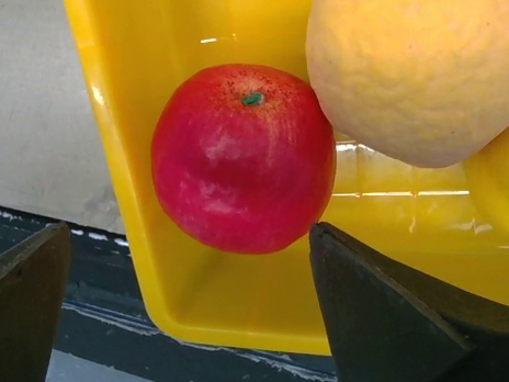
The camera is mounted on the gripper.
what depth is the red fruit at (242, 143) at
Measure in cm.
16.9 cm

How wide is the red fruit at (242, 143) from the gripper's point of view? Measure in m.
0.071 m

